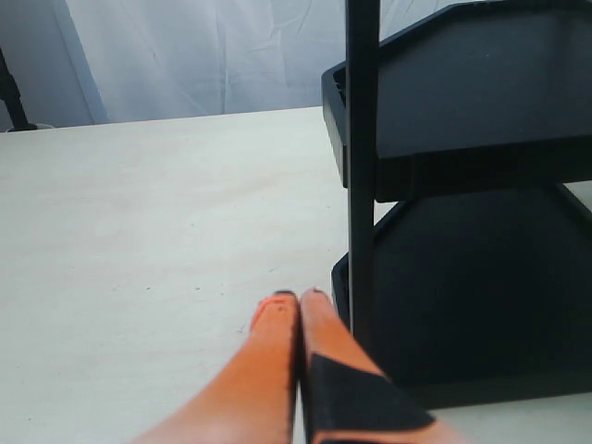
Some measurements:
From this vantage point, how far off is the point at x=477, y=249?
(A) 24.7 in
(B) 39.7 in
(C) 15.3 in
C
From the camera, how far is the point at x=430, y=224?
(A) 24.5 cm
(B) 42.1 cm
B
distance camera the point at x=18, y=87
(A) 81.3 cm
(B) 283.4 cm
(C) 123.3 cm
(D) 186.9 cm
A
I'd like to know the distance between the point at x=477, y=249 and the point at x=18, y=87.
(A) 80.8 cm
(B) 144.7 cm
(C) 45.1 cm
A
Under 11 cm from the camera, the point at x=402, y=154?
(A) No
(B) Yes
A
